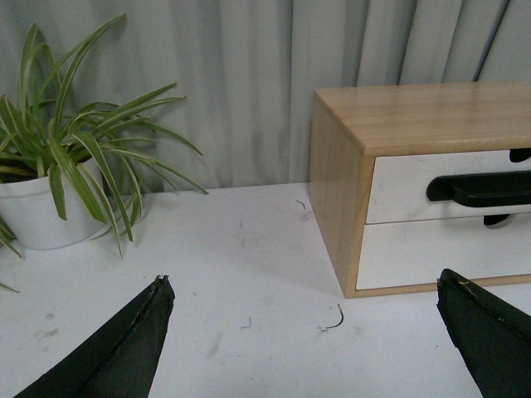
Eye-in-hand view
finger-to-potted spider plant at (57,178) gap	0.420 m
